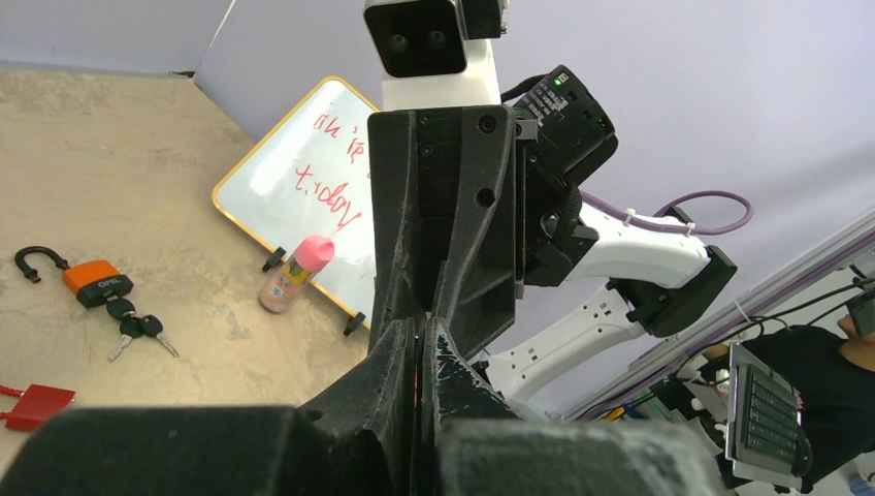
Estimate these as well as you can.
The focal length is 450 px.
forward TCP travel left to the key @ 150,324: 173 mm.
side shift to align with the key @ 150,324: 300 mm left.
